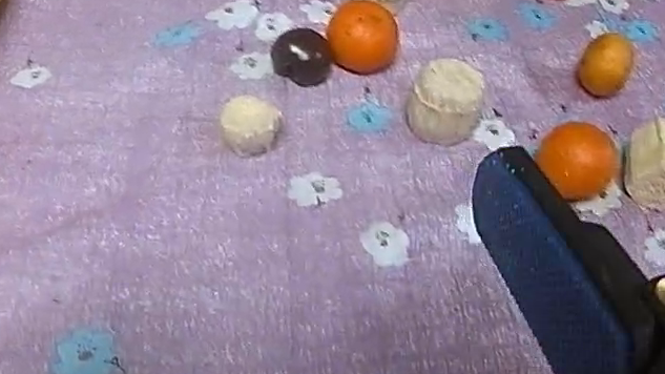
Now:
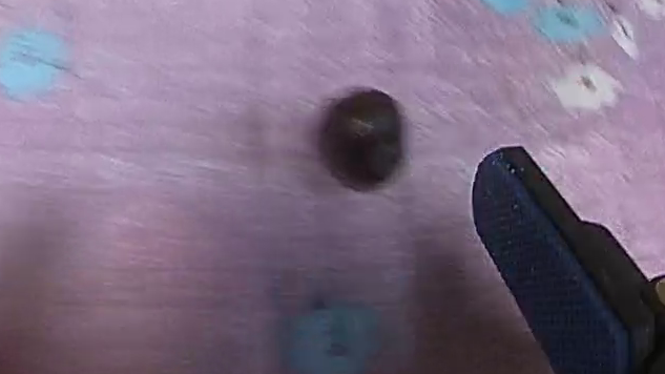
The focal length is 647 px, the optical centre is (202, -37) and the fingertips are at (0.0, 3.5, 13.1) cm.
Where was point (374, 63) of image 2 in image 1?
[400, 354]
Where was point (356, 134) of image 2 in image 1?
out of view
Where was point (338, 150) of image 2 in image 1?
out of view
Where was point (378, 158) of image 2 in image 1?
out of view
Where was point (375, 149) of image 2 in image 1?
out of view
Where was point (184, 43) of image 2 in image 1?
[227, 343]
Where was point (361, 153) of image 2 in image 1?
out of view
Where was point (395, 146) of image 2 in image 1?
out of view
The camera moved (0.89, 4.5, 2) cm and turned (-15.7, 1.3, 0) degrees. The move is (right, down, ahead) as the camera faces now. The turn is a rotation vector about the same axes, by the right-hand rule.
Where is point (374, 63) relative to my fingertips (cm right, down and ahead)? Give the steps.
Same point in image 1: (400, 354)
Lens distortion: too large to triangulate
Estimated depth: about 18.4 cm
Right of the camera = (x - centre x) * depth / focal length = (374 - 202) * 18.4 / 647 = 4.9 cm
Down from the camera = (y - centre y) * depth / focal length = (63 - (-37)) * 18.4 / 647 = 2.8 cm
Offset = (right, down, depth) - fingertips = (4.9, 2.8, 18.4) - (0.0, 3.5, 13.1) = (4.9, -0.7, 5.3) cm
Would the fingertips close on that exact spot? no
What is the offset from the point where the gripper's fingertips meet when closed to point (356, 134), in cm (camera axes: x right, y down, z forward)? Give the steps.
Same point in image 1: out of view, so can't triangulate
Estimated depth: about 14.9 cm
Right of the camera: about 3.7 cm
Down from the camera: about 4.1 cm
Offset = (right, down, depth) - fingertips = (3.7, 4.1, 14.9) - (0.0, 3.5, 13.1) = (3.7, 0.6, 1.8) cm
Would the fingertips close on that exact spot? no
